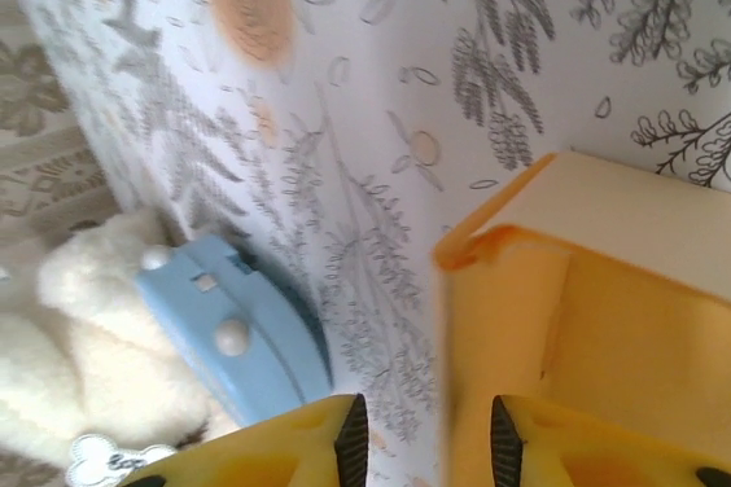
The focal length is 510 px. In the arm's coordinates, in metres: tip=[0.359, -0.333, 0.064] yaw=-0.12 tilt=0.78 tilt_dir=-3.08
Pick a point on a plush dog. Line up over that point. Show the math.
Plush dog: pixel (91, 363)
Going straight down, the gripper lands at: (524, 332)
Error right in the picture ≈ -0.212 m
Error up in the picture ≈ -0.116 m
Picture right, in the arm's axes = (cos(yaw), sin(yaw)) = (cos(-0.12), sin(-0.12)) = (0.993, -0.120)
Picture up, in the arm's axes = (-sin(yaw), cos(yaw)) = (0.120, 0.993)
Move = error right × picture right + error up × picture up = -0.212 × (0.993, -0.120) + (-0.116) × (0.120, 0.993) = (-0.224, -0.090) m
New position = tip + move = (0.359, -0.333) + (-0.224, -0.090) = (0.135, -0.423) m
Distance to move = √((-0.224)² + (-0.090)²) = 0.241 m
Lined up to begin with (within 0.02 m)? 0.241 ≥ 0.02, so no
